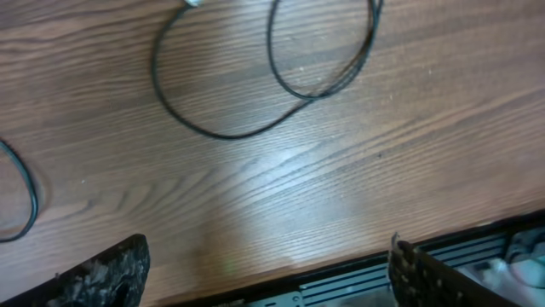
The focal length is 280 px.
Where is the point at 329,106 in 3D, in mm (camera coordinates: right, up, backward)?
(56, 47, -274)

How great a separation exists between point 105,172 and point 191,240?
0.126 m

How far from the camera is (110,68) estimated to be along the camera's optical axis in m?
0.229

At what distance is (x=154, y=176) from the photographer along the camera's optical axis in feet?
0.938

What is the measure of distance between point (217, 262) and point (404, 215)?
0.840 feet

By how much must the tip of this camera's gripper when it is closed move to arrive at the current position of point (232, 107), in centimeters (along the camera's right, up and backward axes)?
(-3.8, 7.7, -16.6)

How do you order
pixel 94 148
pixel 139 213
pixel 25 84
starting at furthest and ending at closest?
pixel 139 213
pixel 94 148
pixel 25 84

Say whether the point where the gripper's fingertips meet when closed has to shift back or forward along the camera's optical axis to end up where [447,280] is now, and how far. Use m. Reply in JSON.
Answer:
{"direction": "back", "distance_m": 0.028}

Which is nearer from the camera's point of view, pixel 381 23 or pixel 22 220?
pixel 381 23

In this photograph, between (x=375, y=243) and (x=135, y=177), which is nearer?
(x=135, y=177)

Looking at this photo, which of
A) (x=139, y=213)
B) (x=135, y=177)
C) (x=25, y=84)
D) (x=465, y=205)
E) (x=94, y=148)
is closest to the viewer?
(x=25, y=84)

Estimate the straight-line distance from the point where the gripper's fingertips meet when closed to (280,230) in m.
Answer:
0.262

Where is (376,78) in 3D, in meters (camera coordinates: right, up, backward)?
(0.100, 0.073, -0.266)

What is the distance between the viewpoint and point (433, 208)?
369mm

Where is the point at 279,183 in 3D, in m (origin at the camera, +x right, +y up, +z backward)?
(0.007, -0.034, -0.313)

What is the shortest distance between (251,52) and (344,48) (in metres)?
0.083

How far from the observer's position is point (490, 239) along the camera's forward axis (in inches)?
15.49

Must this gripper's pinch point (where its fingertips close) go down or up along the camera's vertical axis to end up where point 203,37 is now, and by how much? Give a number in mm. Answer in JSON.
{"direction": "up", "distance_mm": 130}

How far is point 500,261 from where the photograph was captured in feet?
1.372

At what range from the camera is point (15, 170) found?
10.30 inches

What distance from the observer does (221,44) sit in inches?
9.15

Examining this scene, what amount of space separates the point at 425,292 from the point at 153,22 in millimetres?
243

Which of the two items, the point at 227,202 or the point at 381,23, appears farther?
the point at 227,202

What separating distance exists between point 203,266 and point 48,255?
17.8cm

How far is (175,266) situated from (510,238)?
468 mm

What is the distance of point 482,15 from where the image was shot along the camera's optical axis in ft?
0.821

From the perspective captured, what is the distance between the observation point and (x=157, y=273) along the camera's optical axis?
0.357m
